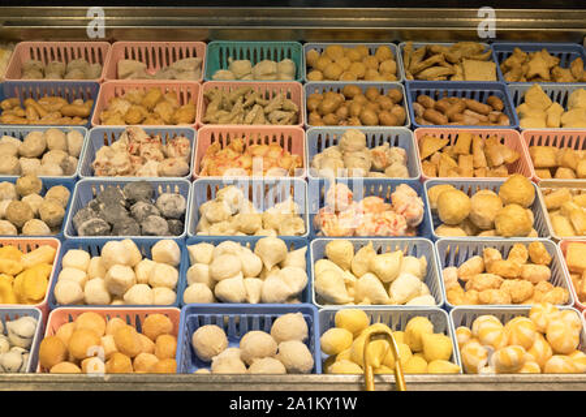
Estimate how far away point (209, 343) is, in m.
1.781
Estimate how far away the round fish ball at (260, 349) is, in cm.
173.1
